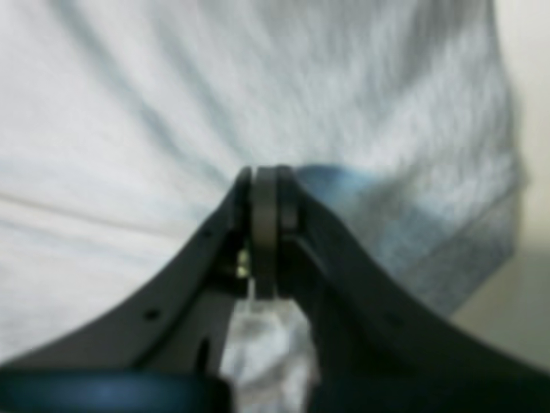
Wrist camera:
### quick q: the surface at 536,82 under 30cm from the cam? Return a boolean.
True

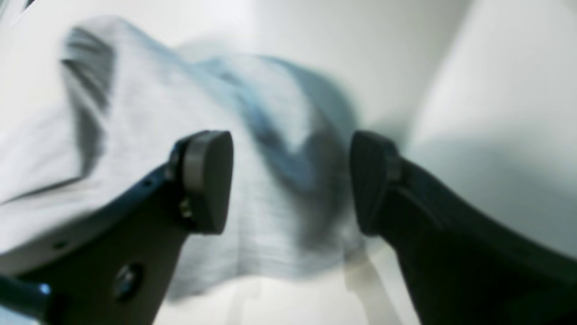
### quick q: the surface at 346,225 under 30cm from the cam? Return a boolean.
True

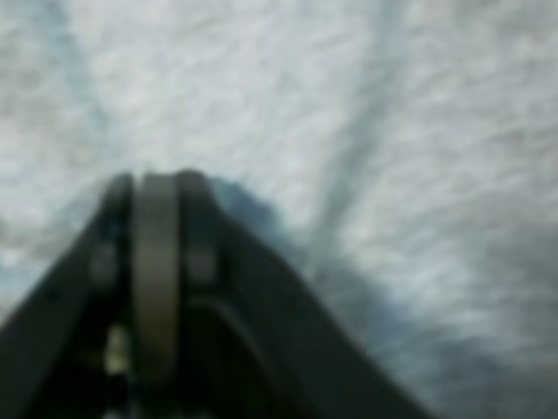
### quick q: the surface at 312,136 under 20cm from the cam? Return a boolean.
True

